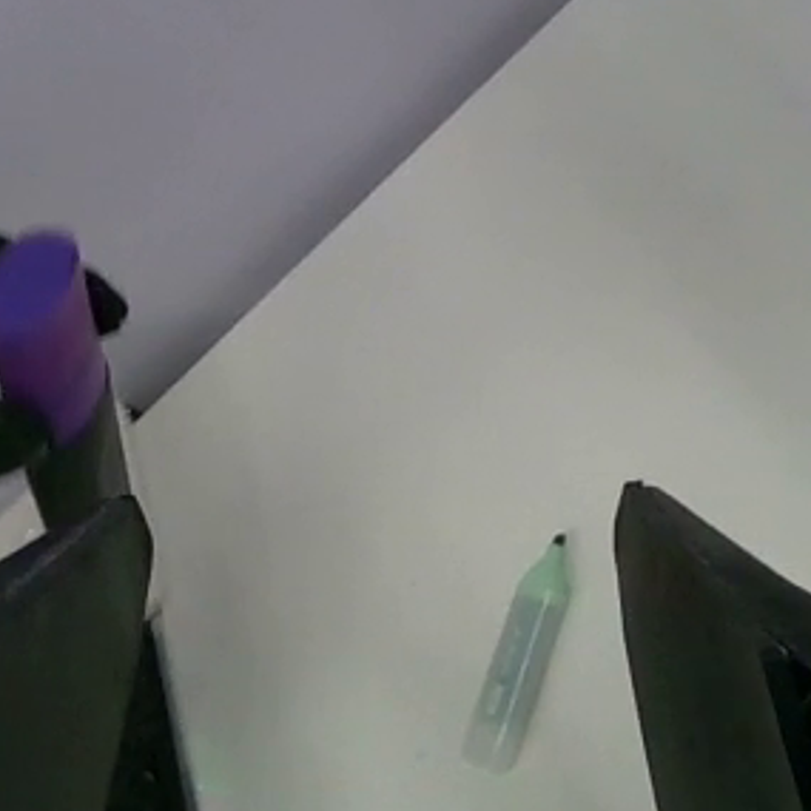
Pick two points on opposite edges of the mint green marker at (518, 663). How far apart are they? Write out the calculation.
Physical span: about 10.1 cm
Edges: (485, 765), (561, 536)
Span in the image = sqrt((561 - 485)^2 + (765 - 536)^2) = 241 px
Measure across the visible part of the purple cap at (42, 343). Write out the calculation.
Physical span: about 3.7 cm
Edges: (17, 239), (67, 440)
Span in the image = sqrt((67 - 17)^2 + (440 - 239)^2) = 207 px
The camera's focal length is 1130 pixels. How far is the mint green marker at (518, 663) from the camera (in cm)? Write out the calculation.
Distance = focal length * physical span / span in the image = 1130 * 10.1 / 241 = 47.4 cm
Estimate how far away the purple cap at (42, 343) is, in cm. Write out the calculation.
Distance = focal length * physical span / span in the image = 1130 * 3.7 / 207 = 20.2 cm
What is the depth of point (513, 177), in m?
0.62
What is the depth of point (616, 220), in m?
0.56
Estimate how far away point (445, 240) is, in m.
0.64
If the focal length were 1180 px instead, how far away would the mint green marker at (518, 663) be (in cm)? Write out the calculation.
Distance = focal length * physical span / span in the image = 1180 * 10.1 / 241 = 49.5 cm
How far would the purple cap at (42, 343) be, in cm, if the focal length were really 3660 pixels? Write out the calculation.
Distance = focal length * physical span / span in the image = 3660 * 3.7 / 207 = 65.4 cm
